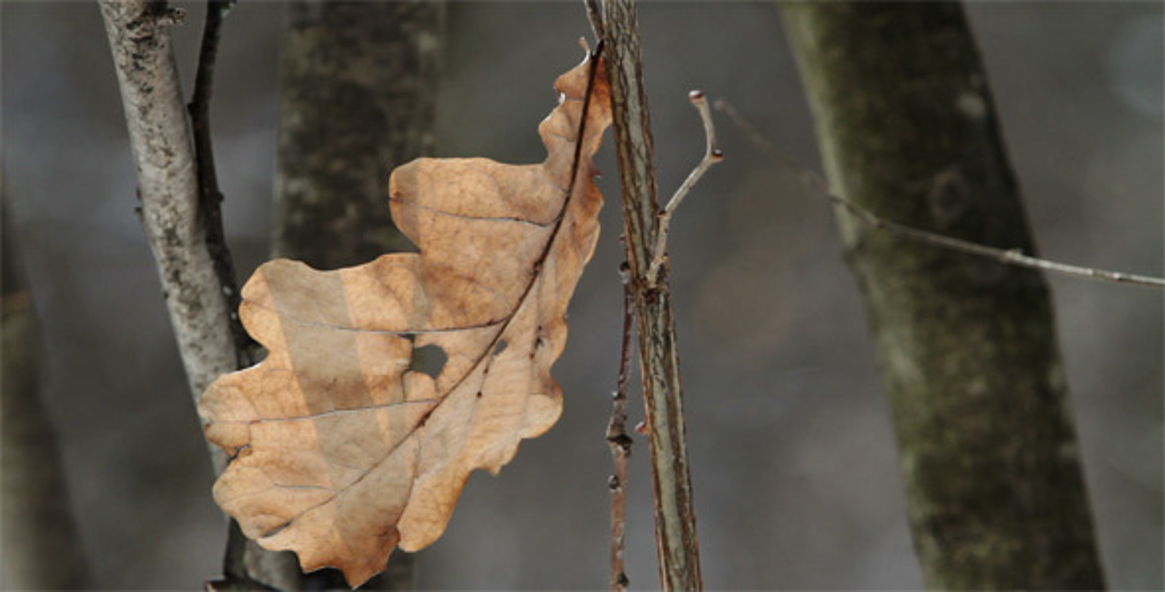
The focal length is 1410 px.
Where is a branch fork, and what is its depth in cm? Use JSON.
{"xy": [684, 188], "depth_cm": 25.9}
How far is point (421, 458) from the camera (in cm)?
29.1
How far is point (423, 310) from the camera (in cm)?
29.3
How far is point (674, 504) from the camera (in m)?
0.270
